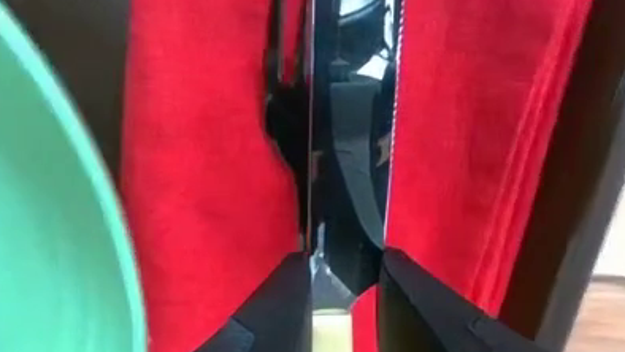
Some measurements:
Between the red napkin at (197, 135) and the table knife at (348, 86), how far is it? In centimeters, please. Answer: Approximately 6.7 centimetres.
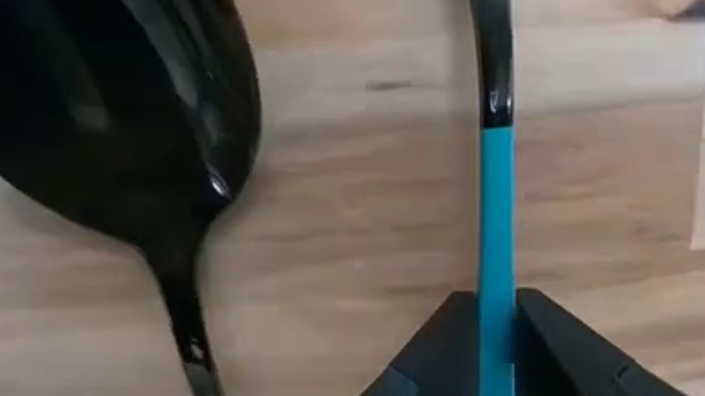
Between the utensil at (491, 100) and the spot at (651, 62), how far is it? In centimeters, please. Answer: Approximately 3.1 centimetres.
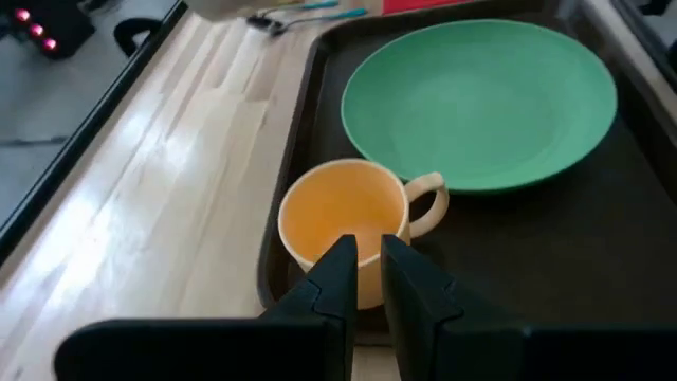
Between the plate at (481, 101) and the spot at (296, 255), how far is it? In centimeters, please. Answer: Approximately 28.8 centimetres.
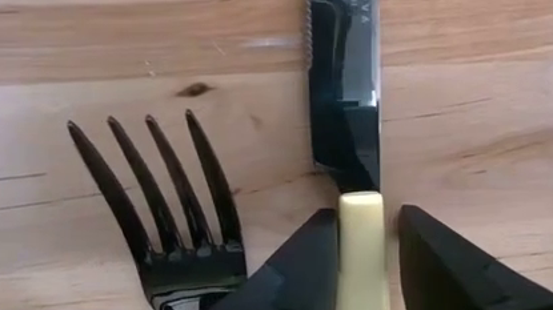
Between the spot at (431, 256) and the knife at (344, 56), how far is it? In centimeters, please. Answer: Approximately 4.2 centimetres.
